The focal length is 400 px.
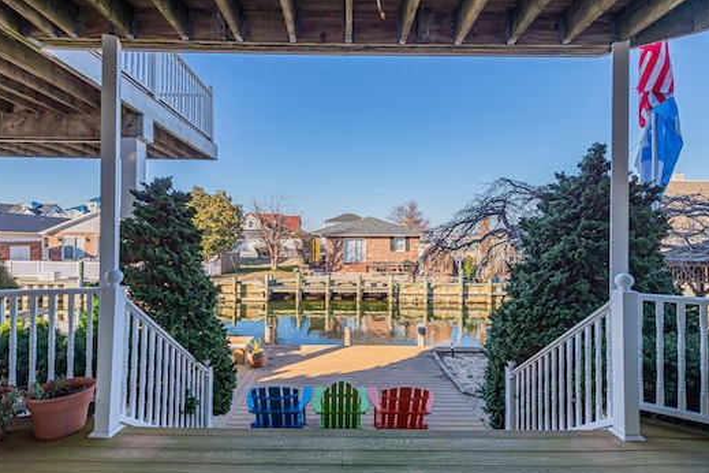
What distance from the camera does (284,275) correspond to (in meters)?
22.0

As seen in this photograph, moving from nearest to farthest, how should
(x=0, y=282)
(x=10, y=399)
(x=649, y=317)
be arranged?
1. (x=10, y=399)
2. (x=649, y=317)
3. (x=0, y=282)

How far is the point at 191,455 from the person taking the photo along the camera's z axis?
2.06 m

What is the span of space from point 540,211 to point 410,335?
10246 millimetres

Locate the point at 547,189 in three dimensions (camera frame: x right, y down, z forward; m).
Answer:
(2.09, -0.51, 4.43)

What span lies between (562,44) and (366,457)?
2.95 m

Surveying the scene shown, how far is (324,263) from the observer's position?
25457mm

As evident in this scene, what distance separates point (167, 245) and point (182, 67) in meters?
2.97

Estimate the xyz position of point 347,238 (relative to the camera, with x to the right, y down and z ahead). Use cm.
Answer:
(-45, 15, 2411)

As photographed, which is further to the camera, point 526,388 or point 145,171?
point 145,171

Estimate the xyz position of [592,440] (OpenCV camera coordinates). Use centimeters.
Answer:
(139, 120, 234)

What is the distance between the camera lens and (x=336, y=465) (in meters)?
2.00

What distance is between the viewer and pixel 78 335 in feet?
10.2

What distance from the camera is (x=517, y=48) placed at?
9.48 ft

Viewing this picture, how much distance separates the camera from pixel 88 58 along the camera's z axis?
359 centimetres

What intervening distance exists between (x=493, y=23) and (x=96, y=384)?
138 inches

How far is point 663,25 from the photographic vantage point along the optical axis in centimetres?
271

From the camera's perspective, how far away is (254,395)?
4.67m

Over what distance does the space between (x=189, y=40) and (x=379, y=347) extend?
25.9 ft

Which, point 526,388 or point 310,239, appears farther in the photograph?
point 310,239

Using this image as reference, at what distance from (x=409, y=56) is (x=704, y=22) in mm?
1804

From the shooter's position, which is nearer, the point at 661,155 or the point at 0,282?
the point at 661,155

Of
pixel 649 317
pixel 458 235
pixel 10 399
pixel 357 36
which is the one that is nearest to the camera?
pixel 10 399
